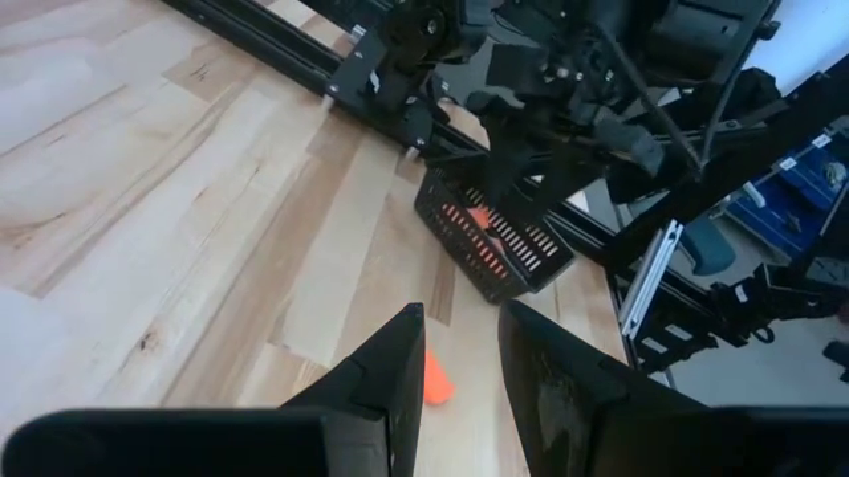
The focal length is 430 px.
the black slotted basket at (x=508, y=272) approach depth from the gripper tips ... 25 cm.
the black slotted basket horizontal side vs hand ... Right.
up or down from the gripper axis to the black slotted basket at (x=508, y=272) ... Down.
